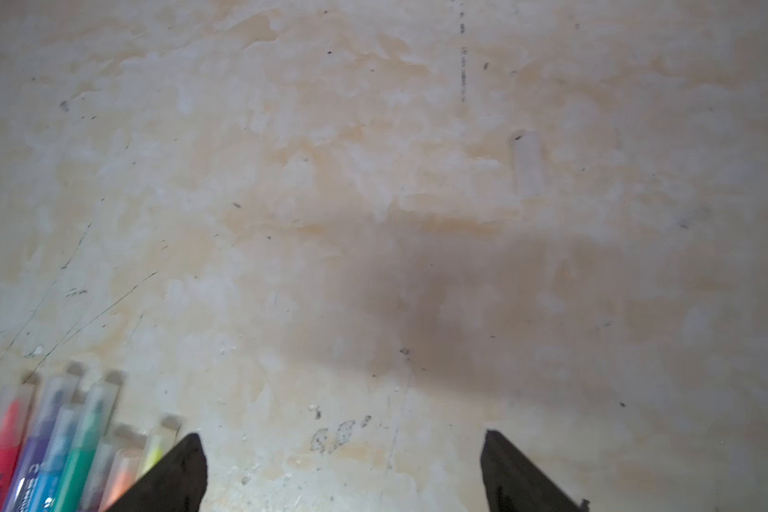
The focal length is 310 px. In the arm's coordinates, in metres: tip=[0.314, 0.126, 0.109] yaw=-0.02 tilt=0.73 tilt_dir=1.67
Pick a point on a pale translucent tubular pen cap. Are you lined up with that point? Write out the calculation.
Pale translucent tubular pen cap: pixel (7, 428)
Where the gripper would land if lowered vertically: (361, 410)
Error right in the image ≈ -0.231 m
Error up in the image ≈ -0.014 m
Image right, in the arm's axes = (cos(yaw), sin(yaw)) = (cos(-0.02), sin(-0.02)) = (1.000, -0.020)
Image up, in the arm's axes = (-sin(yaw), cos(yaw)) = (0.020, 1.000)
Move = error right · image right + error up · image up = -0.231 · (1.000, -0.020) + (-0.014) · (0.020, 1.000) = (-0.231, -0.009) m
Goal = tip + move = (0.314, 0.126) + (-0.231, -0.009) = (0.083, 0.117) m
Distance to move = √((-0.231)² + (-0.009)²) = 0.231 m
Lined up (within 0.02 m)? 0.231 ≥ 0.02, so no
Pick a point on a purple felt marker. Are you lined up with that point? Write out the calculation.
Purple felt marker: pixel (60, 385)
Where the gripper would land if lowered vertically: (361, 410)
Error right in the image ≈ -0.201 m
Error up in the image ≈ 0.012 m
Image right, in the arm's axes = (cos(yaw), sin(yaw)) = (cos(-0.02), sin(-0.02)) = (1.000, -0.020)
Image up, in the arm's axes = (-sin(yaw), cos(yaw)) = (0.020, 1.000)
Move = error right · image right + error up · image up = -0.201 · (1.000, -0.020) + 0.012 · (0.020, 1.000) = (-0.201, 0.016) m
Goal = tip + move = (0.314, 0.126) + (-0.201, 0.016) = (0.113, 0.142) m
Distance to move = √((-0.201)² + 0.016²) = 0.202 m
Lined up (within 0.02 m)? 0.202 ≥ 0.02, so no
